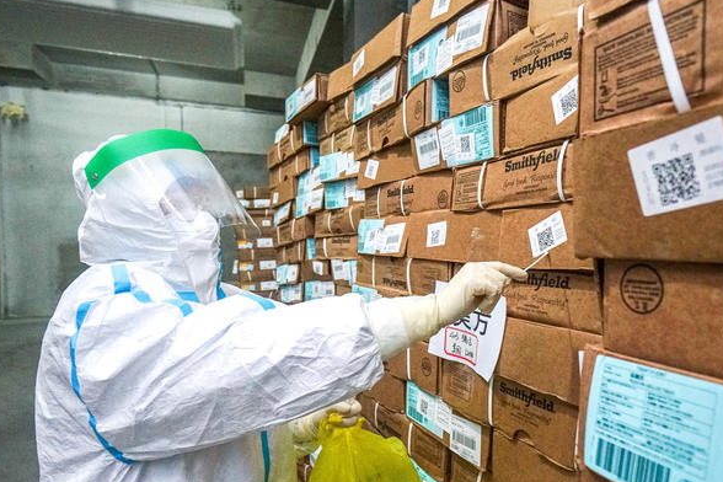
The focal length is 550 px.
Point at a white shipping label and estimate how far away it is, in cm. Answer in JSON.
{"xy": [685, 169], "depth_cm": 52.7}
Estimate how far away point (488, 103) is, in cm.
112.4
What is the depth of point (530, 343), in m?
1.01
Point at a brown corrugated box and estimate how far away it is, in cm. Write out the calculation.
Position in the image: (517, 180)
Endpoints: (453, 193), (572, 167)
Apparent span = √((572 − 453)² + (193 − 167)²) = 122 px
Actual span ≈ 23.1 cm
Distance = focal length × actual span / apparent span = 550 × 23.1 / 122 = 104.1 cm
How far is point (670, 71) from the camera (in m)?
0.54
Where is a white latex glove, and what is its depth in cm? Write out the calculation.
Position in the image: (439, 305)
Endpoints: (375, 335), (519, 268)
Apparent span = √((519 − 375)² + (335 − 268)²) = 159 px
Actual span ≈ 26.0 cm
Distance = focal length × actual span / apparent span = 550 × 26.0 / 159 = 89.9 cm
